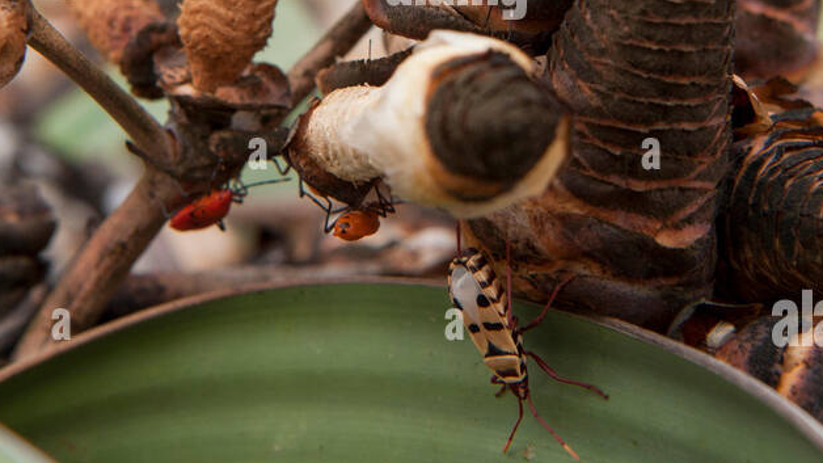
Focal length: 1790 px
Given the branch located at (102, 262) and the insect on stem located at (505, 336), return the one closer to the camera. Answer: The insect on stem is the nearer one.
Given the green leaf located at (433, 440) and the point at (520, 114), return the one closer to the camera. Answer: The point at (520, 114) is the nearer one.
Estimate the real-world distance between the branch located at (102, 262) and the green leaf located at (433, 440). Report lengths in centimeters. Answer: Around 4.5 cm, point to point.
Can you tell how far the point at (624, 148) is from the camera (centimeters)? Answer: Looks like 18.3 cm.
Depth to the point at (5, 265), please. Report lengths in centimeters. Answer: Maybe 22.9 cm.
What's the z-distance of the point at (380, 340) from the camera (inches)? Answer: Maybe 8.0 in.
